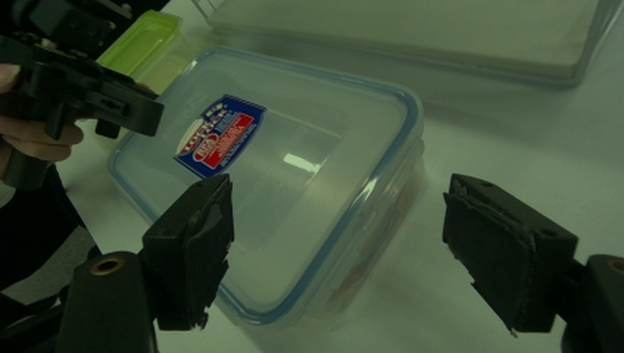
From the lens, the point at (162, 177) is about 18.8 cm away.
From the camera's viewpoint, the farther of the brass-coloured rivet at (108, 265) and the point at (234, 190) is the point at (234, 190).
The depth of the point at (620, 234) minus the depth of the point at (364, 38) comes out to -11.8 cm.
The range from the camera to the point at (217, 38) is 39.5 cm.
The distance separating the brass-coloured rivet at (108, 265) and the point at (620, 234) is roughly 19.7 cm.
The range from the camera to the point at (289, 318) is 12.1 cm.
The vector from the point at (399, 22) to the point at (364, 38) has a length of 2.9 cm.
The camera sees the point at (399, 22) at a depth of 25.1 cm.
